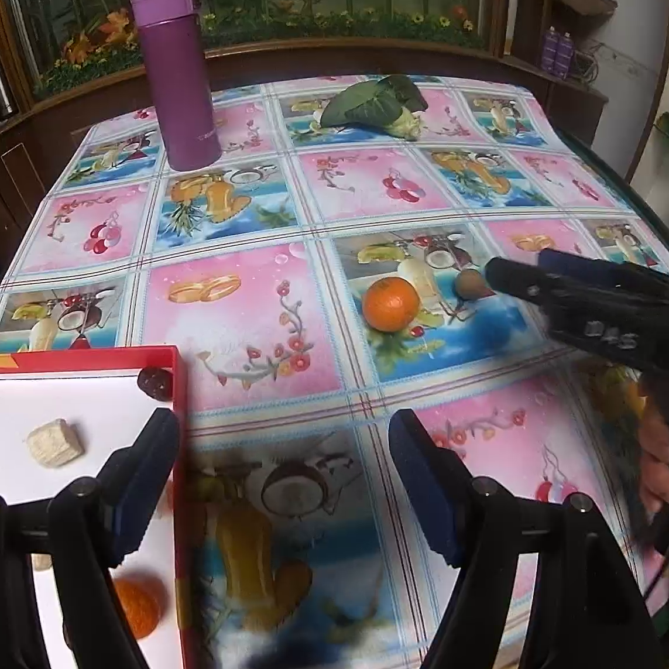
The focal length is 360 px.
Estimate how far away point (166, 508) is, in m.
0.16
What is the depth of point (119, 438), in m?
0.19
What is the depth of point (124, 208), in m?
0.34
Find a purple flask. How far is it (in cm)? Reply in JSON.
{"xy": [182, 67], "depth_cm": 28.0}
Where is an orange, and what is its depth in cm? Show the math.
Pixel: (390, 301)
Edges: (369, 325), (410, 284)
Span in pixels = √((410 − 369)² + (325 − 284)²) = 58 px
Real span ≈ 3.5 cm
Distance from the camera = focal length × real span ÷ span in pixels = 360 × 3.5 ÷ 58 = 21.7 cm
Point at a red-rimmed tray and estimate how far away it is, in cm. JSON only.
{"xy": [16, 391], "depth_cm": 20.0}
